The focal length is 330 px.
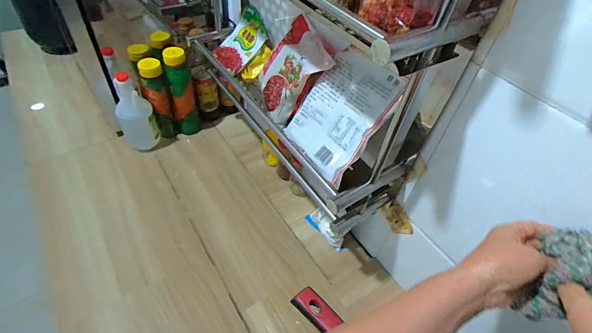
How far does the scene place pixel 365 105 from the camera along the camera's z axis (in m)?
0.52

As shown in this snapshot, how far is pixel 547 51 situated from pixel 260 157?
68.5 centimetres

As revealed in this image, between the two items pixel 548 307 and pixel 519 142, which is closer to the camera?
pixel 548 307

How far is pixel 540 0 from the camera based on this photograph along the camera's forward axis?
1.048 ft

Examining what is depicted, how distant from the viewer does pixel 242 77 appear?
0.74m

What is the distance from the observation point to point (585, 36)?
0.30 metres

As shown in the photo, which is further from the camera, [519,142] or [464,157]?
[464,157]

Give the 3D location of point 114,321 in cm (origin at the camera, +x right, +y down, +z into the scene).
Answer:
(-34.5, 29.5, 62.6)

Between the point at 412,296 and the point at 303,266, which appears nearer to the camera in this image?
the point at 412,296

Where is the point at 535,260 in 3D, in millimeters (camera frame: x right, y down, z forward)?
(219, 86, 301)

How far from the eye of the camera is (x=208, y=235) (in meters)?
0.75

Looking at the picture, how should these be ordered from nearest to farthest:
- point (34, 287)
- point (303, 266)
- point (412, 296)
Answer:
1. point (412, 296)
2. point (303, 266)
3. point (34, 287)

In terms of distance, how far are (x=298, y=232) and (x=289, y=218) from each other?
0.04 metres

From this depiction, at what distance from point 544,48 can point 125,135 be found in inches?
35.94

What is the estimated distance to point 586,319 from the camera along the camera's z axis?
274mm

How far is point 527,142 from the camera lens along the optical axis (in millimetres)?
384

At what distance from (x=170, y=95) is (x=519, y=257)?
828 millimetres

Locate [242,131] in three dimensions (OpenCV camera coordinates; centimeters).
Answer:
(-15.8, -10.3, 96.5)

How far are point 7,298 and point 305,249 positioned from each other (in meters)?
1.26

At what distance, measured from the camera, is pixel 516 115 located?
1.240 ft

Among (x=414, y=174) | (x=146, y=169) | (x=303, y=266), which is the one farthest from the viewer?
(x=146, y=169)

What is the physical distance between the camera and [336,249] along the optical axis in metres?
0.74

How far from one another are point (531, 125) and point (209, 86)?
0.76 metres
